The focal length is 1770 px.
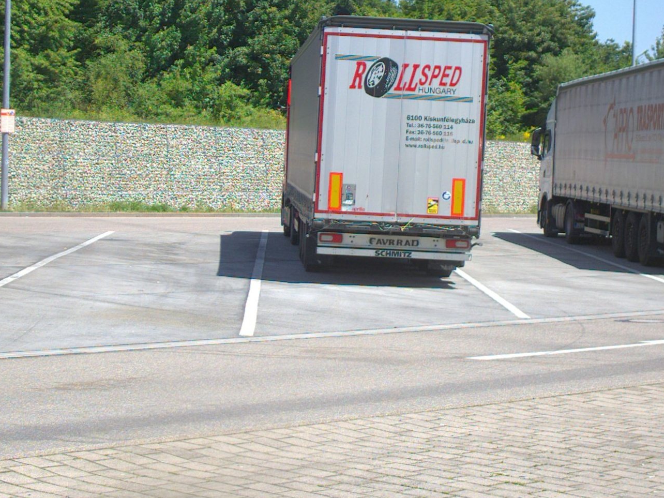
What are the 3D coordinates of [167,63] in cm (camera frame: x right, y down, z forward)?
(-527, -589, 5656)

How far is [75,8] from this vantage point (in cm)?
5349

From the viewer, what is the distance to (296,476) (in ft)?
28.5

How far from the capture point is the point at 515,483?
876 centimetres

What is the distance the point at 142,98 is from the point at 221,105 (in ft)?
11.7

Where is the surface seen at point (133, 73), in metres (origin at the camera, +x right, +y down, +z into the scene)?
(-6.15, -5.39, 54.67)

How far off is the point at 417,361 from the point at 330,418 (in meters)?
4.46

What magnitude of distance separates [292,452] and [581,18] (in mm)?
63454

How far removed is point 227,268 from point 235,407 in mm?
17023

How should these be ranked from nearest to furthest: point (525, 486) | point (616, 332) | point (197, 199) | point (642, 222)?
point (525, 486) → point (616, 332) → point (642, 222) → point (197, 199)

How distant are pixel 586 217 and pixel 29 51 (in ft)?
58.1

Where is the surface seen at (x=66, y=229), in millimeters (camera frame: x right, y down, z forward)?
(-5981, -444, 39822)

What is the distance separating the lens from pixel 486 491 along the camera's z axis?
846 cm

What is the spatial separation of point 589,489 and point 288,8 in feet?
171

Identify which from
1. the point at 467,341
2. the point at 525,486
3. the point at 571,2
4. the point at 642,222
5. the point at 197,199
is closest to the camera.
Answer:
the point at 525,486

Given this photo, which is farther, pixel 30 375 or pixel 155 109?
pixel 155 109

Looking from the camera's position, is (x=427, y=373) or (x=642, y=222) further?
(x=642, y=222)

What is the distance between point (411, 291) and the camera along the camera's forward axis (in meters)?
25.8

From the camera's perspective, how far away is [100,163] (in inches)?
1997

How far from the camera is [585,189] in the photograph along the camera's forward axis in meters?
43.1

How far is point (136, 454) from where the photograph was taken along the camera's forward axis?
9001 mm

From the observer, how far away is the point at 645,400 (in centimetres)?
1217

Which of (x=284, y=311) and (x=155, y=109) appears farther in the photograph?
(x=155, y=109)
